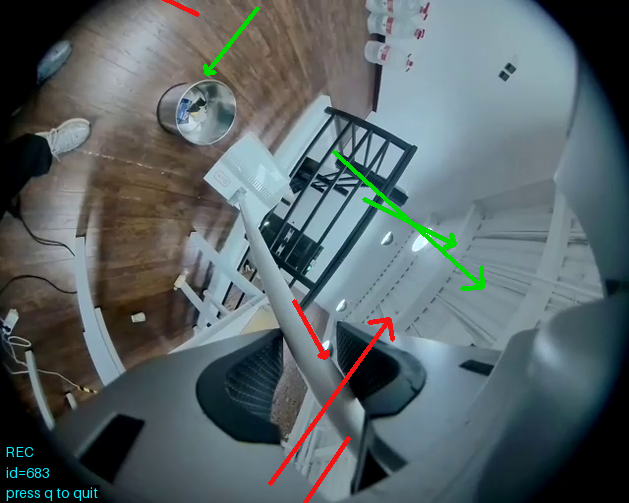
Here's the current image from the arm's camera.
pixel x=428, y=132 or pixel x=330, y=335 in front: Pixel x=428, y=132
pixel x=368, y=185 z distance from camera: 1.93 meters
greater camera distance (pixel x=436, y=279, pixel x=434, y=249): Pixel x=434, y=249
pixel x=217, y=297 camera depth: 1.39 meters
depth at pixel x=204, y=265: 1.13 meters
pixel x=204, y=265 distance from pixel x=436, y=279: 3.39 meters
